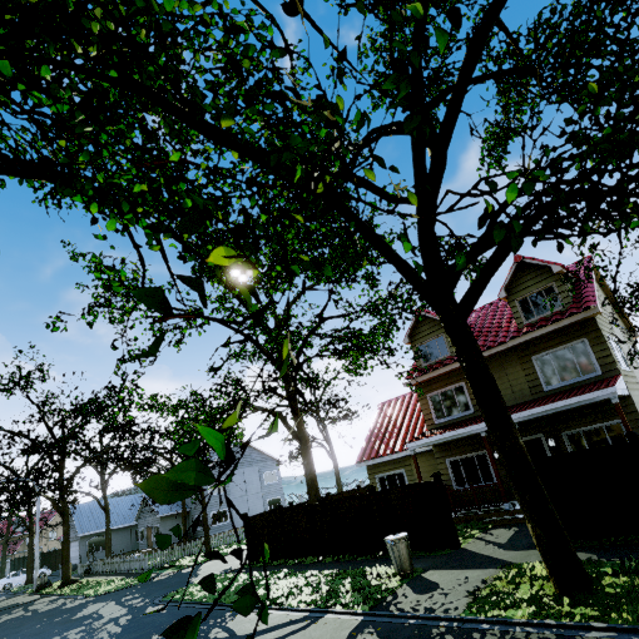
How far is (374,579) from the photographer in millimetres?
9947

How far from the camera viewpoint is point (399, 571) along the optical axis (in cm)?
1009

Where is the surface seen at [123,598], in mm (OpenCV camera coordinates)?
(-8879, 12721, 17834)

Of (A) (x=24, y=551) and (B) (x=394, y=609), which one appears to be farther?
(A) (x=24, y=551)

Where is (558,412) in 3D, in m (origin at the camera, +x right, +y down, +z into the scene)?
(8.67, 3.41, 13.94)

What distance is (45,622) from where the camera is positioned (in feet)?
54.0

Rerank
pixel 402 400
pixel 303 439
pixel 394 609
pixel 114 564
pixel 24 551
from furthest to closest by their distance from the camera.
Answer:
pixel 24 551
pixel 114 564
pixel 402 400
pixel 303 439
pixel 394 609

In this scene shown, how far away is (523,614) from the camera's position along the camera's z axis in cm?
628

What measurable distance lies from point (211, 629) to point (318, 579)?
3.40m

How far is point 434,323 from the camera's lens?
18731 millimetres

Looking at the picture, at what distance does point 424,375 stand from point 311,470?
7.95 meters

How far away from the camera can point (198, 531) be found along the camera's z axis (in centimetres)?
4042

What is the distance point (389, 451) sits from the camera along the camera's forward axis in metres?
20.0

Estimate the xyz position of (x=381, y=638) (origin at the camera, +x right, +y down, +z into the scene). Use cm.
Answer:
(113, 576, 681)

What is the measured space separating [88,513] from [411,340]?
147 ft

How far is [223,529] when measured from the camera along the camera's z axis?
40293 mm

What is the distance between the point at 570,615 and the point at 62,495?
3558cm

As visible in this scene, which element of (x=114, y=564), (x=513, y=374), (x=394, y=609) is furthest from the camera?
(x=114, y=564)

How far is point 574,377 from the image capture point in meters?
14.2

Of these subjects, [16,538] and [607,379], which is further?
[16,538]

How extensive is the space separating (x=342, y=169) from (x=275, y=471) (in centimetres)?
4282

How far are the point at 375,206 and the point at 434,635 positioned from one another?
7.08 metres

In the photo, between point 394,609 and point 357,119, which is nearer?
point 357,119
